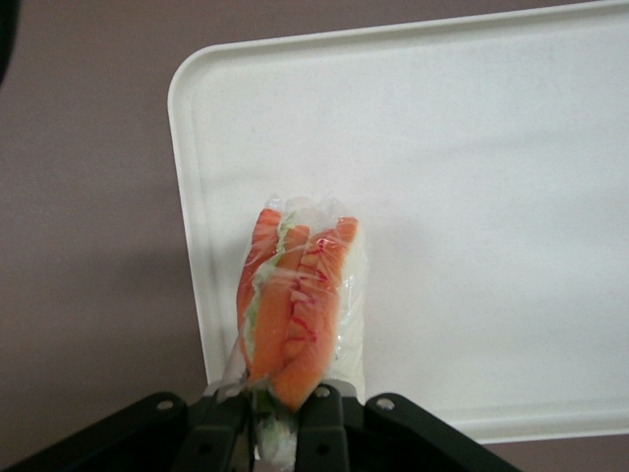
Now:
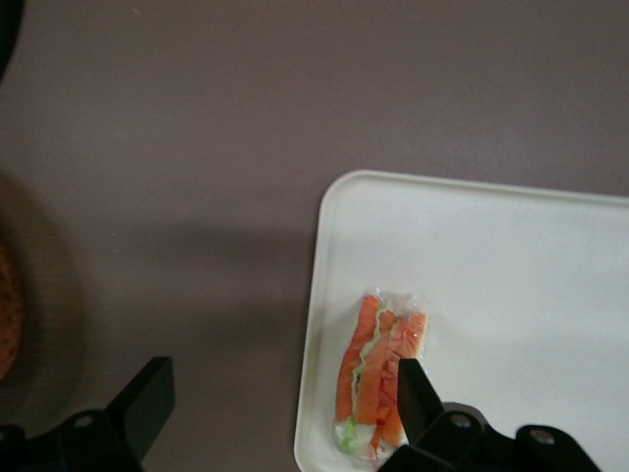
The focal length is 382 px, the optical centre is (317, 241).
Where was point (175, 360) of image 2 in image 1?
[50, 355]
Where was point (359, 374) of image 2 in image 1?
[250, 302]
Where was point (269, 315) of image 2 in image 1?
[149, 267]
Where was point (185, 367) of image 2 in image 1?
[65, 360]
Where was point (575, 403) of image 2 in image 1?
[545, 282]
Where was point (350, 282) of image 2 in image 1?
[235, 200]
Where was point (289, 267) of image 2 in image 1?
[157, 201]
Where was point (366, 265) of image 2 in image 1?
[249, 172]
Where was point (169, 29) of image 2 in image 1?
out of view
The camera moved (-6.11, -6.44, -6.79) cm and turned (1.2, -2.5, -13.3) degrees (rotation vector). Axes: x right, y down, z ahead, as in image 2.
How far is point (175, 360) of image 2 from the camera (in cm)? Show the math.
In image 1: (50, 355)
Lens distortion: small
With the camera's turn undone = (50, 355) rotated by (-1.2, 2.5, 13.3) degrees = (54, 299)
Disparity in x = 54 − 175 = -121 px
Pixels from centre = 54 − 317 = -263 px
Depth = (focal length × move right − pixels from centre × move ahead) / disparity = (382 × (-6.11) − (-263) × (-6.79)) / (-121) = (-2334.02 − 1785.77) / (-121) = -4119.79 / (-121) = 34.0 cm
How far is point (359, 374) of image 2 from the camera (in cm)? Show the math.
In image 1: (250, 302)
Lens distortion: small
With the camera's turn undone = (250, 302) rotated by (-1.2, 2.5, 13.3) degrees = (254, 295)
Disparity in x = 254 − 359 = -105 px
Pixels from centre = 254 − 317 = -63 px
Depth = (focal length × move right − pixels from centre × move ahead) / disparity = (382 × (-6.11) − (-63) × (-6.79)) / (-105) = (-2334.02 − 427.77) / (-105) = -2761.79 / (-105) = 26.3 cm
